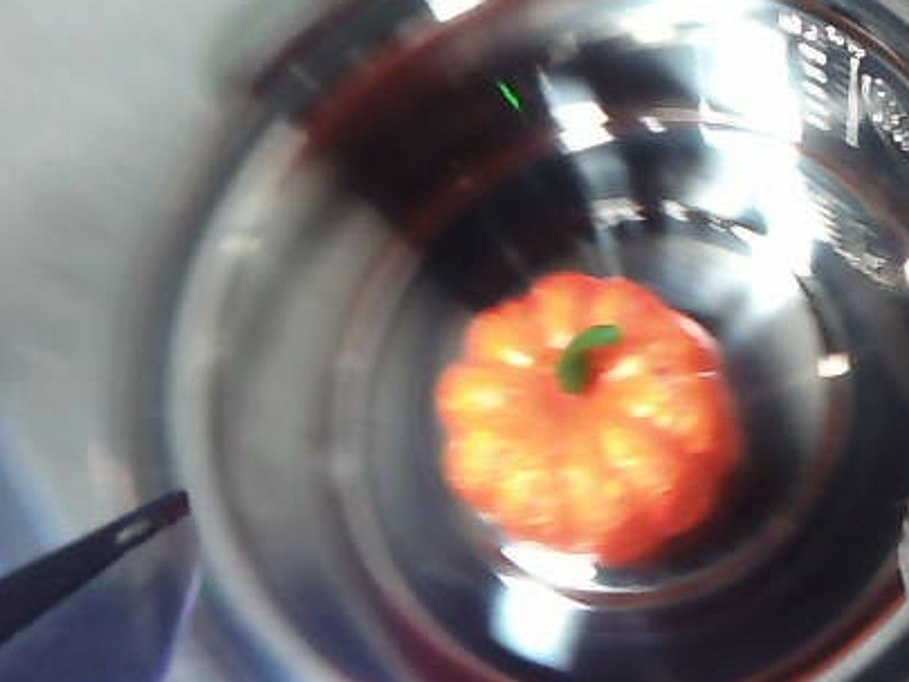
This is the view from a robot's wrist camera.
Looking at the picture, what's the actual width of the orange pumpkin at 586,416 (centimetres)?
roughly 9.1 cm
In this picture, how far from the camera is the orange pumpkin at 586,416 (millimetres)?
roughly 280 mm
